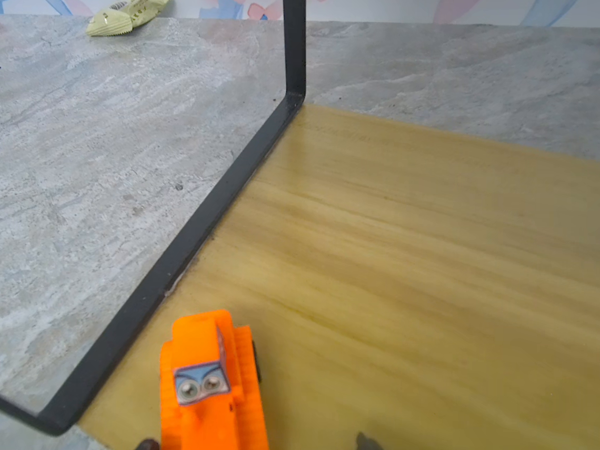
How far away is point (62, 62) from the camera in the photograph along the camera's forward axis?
30.6 cm

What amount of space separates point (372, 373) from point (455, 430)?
0.03 metres

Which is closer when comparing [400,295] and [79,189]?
[400,295]

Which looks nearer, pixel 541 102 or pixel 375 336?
pixel 375 336

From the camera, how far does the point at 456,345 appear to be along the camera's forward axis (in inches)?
4.96

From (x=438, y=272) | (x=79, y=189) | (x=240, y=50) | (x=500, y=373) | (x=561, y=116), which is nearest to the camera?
(x=500, y=373)

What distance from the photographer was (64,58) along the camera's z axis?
0.31 meters

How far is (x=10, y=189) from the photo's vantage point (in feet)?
0.65

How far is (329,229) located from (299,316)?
4.3cm

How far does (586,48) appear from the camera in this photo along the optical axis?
29.1 centimetres

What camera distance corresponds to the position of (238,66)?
29.1 cm

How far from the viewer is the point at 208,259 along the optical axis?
0.15m

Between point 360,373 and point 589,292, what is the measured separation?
9.0 centimetres

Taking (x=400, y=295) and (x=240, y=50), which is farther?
(x=240, y=50)

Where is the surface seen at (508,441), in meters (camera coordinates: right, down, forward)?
(0.060, 0.059, 0.106)

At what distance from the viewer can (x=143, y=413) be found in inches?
4.20

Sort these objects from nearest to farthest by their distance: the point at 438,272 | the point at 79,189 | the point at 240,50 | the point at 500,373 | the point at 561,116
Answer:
1. the point at 500,373
2. the point at 438,272
3. the point at 79,189
4. the point at 561,116
5. the point at 240,50

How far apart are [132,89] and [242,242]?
187 mm

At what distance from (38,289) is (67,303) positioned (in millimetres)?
18

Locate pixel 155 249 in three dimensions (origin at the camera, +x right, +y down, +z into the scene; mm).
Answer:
(-72, 12, 167)

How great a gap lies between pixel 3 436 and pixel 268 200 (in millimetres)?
137

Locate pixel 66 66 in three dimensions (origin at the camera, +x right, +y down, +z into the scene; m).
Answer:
(-0.207, -0.130, 0.302)

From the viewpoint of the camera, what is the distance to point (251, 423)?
0.294ft
